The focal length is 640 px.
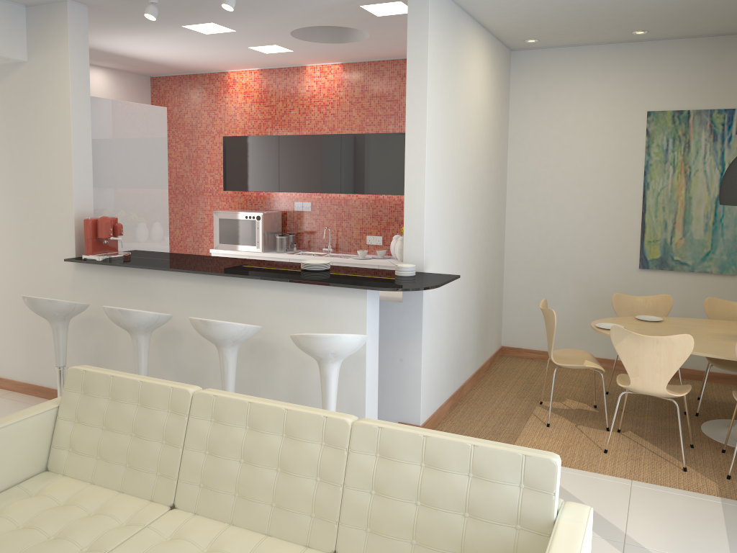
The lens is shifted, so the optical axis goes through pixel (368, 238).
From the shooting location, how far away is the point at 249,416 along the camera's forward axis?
105 inches

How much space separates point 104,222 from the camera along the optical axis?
486 centimetres

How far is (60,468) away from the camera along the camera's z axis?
3.02 metres

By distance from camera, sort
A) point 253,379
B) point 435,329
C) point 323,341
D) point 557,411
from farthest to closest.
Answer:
point 557,411
point 435,329
point 253,379
point 323,341

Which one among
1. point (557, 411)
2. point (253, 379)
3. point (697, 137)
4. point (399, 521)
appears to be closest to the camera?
point (399, 521)

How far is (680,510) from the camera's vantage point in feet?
11.9

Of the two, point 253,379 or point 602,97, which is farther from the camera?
point 602,97

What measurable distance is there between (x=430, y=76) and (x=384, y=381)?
86.9 inches

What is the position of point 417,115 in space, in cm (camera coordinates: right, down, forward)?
(34, -85, 441)

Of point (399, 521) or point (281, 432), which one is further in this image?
point (281, 432)

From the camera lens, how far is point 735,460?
431cm

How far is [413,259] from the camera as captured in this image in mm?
4506

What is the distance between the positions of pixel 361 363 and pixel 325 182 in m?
3.47

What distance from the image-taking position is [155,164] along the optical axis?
603 cm

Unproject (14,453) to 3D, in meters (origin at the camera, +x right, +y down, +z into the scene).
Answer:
(-1.62, 0.98, 2.91)

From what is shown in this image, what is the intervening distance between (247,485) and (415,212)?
7.75ft

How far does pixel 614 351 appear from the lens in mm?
6347

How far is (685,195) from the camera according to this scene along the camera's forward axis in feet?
19.5

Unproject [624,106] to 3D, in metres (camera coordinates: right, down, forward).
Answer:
(2.46, -1.27, 6.13)

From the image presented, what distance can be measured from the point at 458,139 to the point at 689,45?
2.57 metres

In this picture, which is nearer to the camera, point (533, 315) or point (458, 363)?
point (458, 363)

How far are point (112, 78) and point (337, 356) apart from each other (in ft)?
19.6

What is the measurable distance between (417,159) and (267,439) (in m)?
2.40
